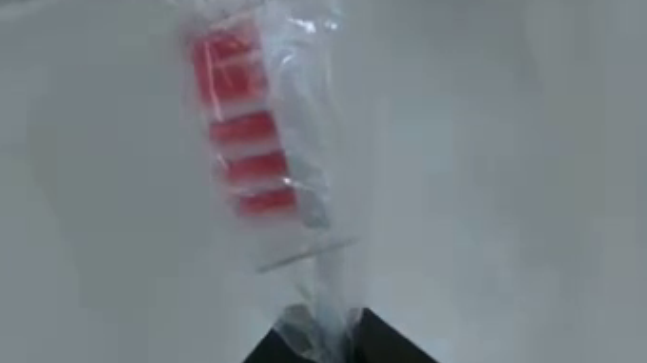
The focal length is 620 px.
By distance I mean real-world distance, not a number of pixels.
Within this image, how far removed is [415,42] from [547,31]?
2.7 cm

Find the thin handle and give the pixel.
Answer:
(328,310)

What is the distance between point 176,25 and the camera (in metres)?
0.136

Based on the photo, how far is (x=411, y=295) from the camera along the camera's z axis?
148 mm

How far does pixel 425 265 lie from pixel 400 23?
55mm

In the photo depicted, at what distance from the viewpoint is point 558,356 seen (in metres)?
0.147

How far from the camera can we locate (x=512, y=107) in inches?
5.40

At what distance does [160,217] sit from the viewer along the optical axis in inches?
5.76

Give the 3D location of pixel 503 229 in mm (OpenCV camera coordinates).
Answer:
(40, 11, 142)

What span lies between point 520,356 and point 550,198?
0.127ft

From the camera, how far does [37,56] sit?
0.462 feet

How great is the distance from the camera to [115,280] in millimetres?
150

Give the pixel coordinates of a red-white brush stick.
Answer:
[236,118]

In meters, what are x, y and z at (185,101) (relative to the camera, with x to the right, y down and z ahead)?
(-0.032, -0.018, 0.140)

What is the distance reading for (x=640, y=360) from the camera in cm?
14.7

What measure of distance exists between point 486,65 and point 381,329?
68mm
